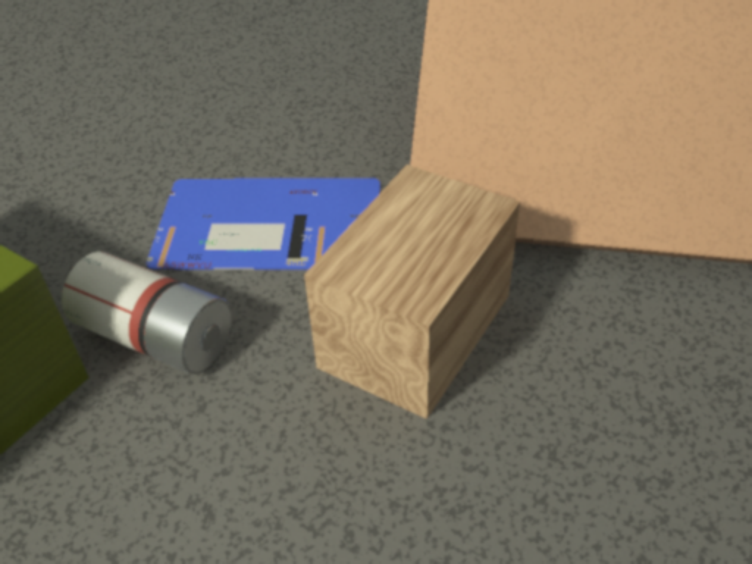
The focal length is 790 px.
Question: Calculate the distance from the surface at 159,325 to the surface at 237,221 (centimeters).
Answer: roughly 7.8 cm

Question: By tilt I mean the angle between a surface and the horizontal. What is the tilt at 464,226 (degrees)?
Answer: roughly 0 deg

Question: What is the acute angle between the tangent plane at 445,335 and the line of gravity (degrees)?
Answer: roughly 0 deg

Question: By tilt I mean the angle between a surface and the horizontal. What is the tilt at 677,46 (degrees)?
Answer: roughly 41 deg

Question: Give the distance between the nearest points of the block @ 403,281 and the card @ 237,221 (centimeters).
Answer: roughly 0.8 cm

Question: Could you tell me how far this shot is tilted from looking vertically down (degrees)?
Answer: roughly 45 deg

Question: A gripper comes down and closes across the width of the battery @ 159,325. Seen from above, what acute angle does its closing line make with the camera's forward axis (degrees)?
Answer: roughly 28 deg

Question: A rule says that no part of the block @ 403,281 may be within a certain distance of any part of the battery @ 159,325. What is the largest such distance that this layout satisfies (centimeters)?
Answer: roughly 3.1 cm

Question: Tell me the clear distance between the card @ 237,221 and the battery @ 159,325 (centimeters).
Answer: roughly 1.6 cm

